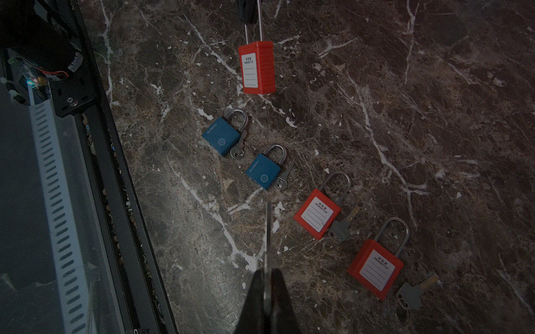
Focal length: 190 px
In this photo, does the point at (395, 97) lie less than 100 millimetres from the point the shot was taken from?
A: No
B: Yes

A

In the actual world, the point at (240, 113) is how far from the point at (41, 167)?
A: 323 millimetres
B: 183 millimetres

A

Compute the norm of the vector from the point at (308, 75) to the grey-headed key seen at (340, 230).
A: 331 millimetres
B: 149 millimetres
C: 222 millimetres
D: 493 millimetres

C

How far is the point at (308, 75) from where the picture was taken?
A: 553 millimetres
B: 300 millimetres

B

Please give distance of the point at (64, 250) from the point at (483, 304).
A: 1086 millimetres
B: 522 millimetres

B

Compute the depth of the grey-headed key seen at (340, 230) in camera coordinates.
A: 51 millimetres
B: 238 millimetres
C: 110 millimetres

B

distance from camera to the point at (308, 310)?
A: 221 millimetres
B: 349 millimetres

A

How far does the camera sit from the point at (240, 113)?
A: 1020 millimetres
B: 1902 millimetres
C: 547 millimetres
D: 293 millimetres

D

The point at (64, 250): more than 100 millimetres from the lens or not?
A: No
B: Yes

B

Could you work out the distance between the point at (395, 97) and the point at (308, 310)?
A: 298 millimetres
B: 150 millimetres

A

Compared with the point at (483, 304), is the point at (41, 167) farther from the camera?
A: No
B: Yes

B

